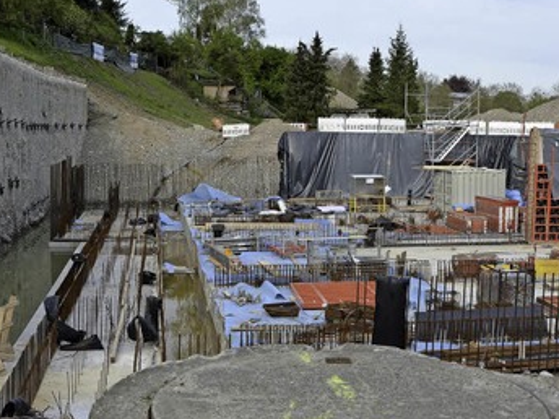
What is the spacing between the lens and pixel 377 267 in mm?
17749

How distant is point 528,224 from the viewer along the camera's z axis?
80.3 ft

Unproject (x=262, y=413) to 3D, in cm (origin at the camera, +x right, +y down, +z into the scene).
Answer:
(-15, 176, 682)

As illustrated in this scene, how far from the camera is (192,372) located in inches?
309

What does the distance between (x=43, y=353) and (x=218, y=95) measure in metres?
58.1

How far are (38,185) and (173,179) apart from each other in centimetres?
776

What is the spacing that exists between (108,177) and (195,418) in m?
31.3

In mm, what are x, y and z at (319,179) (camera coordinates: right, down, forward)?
(1812, -1376, 36502)

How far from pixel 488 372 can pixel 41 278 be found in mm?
16546

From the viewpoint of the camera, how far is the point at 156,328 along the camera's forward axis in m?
14.0

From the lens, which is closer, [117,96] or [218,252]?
[218,252]

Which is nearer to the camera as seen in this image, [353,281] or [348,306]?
[348,306]

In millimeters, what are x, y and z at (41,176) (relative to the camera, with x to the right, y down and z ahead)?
(-9851, -1379, 32332)

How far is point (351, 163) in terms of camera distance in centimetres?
3640

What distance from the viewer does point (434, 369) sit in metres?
8.09

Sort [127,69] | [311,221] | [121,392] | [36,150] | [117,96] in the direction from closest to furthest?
[121,392] < [311,221] < [36,150] < [117,96] < [127,69]

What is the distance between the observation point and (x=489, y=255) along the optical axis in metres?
19.8

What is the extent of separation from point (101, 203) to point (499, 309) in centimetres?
2638

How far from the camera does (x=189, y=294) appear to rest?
18.4 meters

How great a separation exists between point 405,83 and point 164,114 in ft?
62.7

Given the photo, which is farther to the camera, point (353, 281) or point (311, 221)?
point (311, 221)

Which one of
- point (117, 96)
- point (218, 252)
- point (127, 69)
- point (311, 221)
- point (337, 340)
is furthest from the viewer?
point (127, 69)

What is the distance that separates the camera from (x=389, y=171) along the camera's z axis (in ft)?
120
